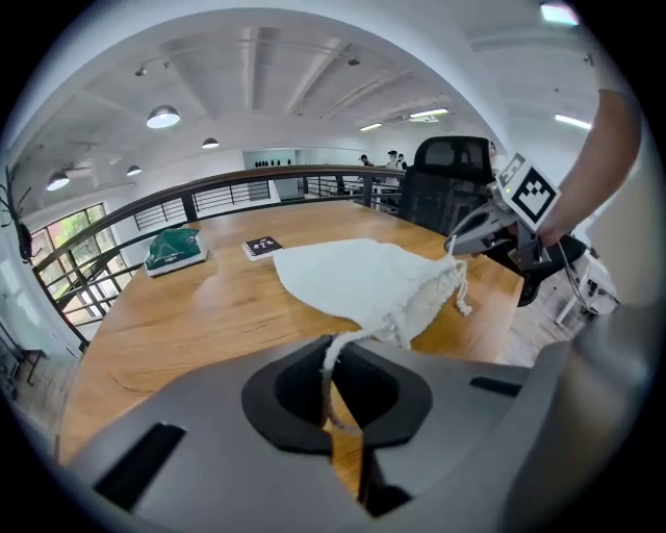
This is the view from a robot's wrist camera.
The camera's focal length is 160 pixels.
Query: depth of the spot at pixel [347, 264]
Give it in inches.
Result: Approximately 11.5 inches.
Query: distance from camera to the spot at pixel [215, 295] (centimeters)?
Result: Maybe 24.3 centimeters.
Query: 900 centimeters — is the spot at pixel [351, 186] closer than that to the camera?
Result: Yep
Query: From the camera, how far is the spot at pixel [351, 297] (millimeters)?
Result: Estimated at 233 millimeters.
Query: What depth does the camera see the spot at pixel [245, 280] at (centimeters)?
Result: About 28.1 centimeters from the camera.
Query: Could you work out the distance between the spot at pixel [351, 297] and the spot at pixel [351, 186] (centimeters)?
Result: Around 465.2 centimeters.
